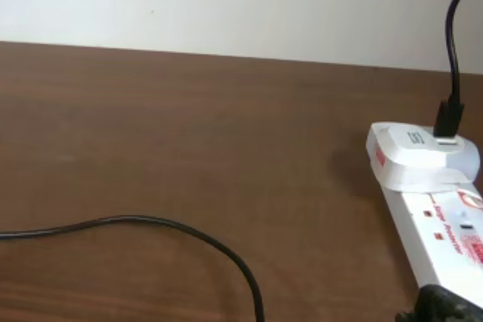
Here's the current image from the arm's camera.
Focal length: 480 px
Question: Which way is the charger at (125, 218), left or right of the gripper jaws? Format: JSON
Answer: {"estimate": "left"}

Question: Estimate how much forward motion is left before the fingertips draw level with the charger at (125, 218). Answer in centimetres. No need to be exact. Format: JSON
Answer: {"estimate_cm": 22}

